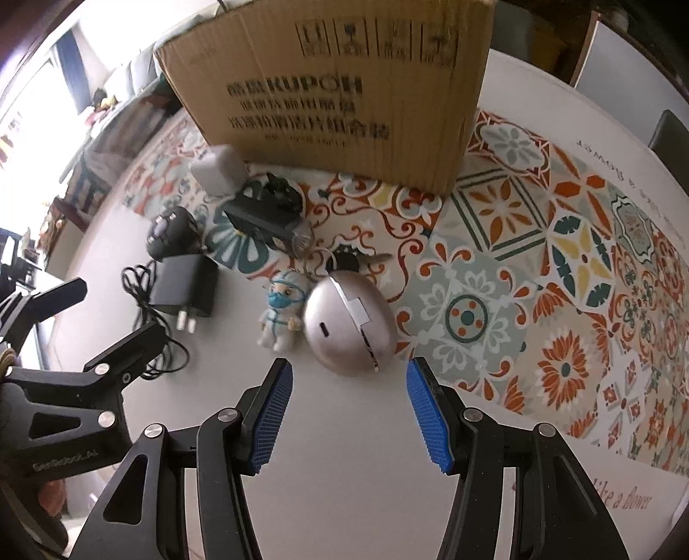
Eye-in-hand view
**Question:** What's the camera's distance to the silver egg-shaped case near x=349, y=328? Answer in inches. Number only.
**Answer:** 5.5

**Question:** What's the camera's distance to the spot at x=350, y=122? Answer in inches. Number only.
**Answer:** 5.8

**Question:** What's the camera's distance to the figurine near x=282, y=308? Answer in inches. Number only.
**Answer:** 6.2

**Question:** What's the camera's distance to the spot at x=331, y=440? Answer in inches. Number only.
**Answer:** 6.0

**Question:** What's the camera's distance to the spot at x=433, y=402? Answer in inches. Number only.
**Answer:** 3.3

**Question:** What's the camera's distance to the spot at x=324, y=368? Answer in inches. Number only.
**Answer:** 6.5

